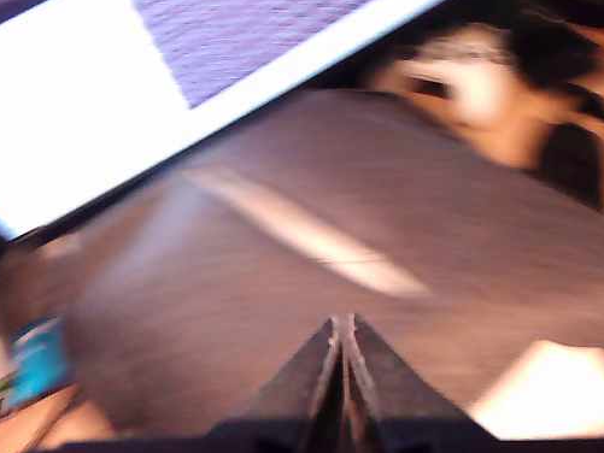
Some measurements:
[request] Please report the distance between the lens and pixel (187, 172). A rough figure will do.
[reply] 39 centimeters.
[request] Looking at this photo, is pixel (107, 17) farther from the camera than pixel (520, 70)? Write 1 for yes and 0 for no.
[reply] 0
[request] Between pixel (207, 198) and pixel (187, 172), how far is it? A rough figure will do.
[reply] 4 centimeters.
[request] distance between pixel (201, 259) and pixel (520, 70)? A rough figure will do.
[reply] 46 centimeters.
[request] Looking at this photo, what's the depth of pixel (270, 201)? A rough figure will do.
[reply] 35 centimeters.
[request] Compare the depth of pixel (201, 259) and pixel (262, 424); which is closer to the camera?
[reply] Pixel (262, 424).
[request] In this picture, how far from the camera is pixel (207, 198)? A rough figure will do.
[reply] 37 centimeters.
